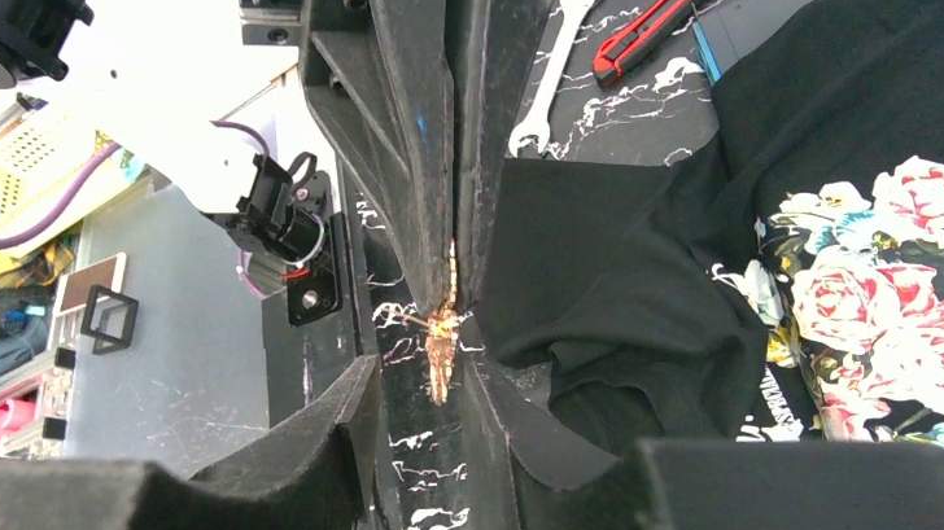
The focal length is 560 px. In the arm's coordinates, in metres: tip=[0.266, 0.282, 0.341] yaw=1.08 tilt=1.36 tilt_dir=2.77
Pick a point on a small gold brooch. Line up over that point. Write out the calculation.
Small gold brooch: pixel (442, 346)
Spot straight below the gripper: (621, 484)
Error right in the image: about 0.009 m (measured in the arm's xy plane; from this camera angle, the point appears left of the landing spot)
Error up in the image: about 0.002 m
Image right, in the arm's axes = (cos(yaw), sin(yaw)) = (cos(1.08), sin(1.08)) = (0.471, 0.882)
Image up, in the arm's axes = (-sin(yaw), cos(yaw)) = (-0.882, 0.471)
Move = error right * image right + error up * image up = 0.009 * (0.471, 0.882) + 0.002 * (-0.882, 0.471) = (0.002, 0.009) m
Goal = tip + move = (0.266, 0.282) + (0.002, 0.009) = (0.268, 0.291) m
Distance to move = sqrt(0.002^2 + 0.009^2) = 0.009 m
Lined up before moving (within 0.02 m)? 0.009 < 0.02, so yes
